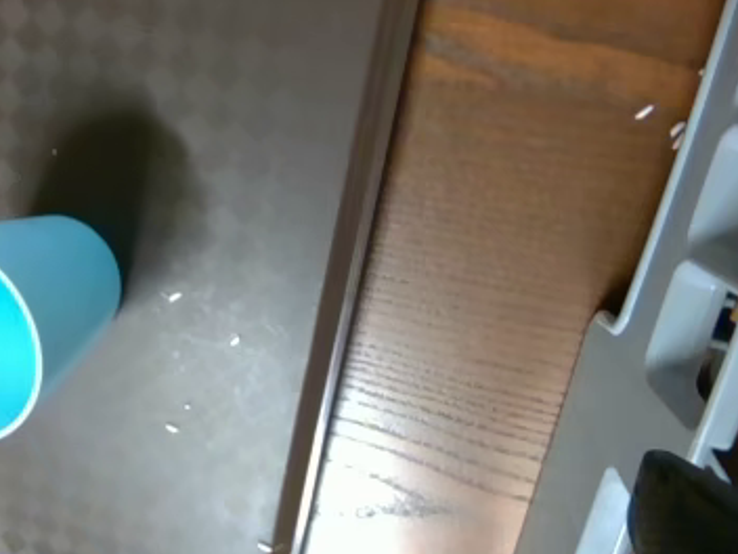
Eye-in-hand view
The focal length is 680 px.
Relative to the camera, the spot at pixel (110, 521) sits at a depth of 0.33 m.
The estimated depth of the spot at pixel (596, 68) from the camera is 0.26 m.
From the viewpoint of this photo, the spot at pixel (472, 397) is 0.29 m away.
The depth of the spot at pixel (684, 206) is 0.22 m.
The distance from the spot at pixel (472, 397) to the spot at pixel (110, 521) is 0.19 m.
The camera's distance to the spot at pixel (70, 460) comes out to 0.32 m.
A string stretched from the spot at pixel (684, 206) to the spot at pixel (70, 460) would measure 0.29 m.
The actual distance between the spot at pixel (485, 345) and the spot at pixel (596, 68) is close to 0.11 m.
